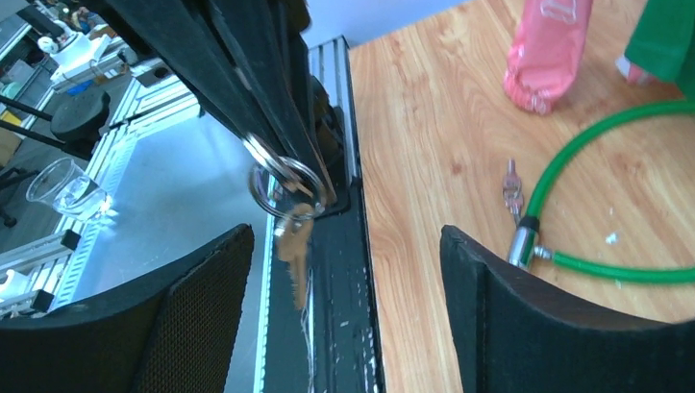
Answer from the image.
How far is the key seen at 510,184 from where the picture was taken? Tell me briefly.
Answer: 0.428 m or so.
How far would I have to move to get from the key seen at 510,184 to the point at 552,8 in a straight line? Tell me briefly.
Answer: Looks like 0.172 m.
Does the point at 418,291 lie farther from the camera than the point at 191,166? Return a boolean.
Answer: false
What's the camera's distance to the point at 403,218? Tell me briefly.
Answer: Close to 0.464 m.
Distance of the point at 167,116 from the lens? Tell me briefly.
Answer: 0.866 m or so.
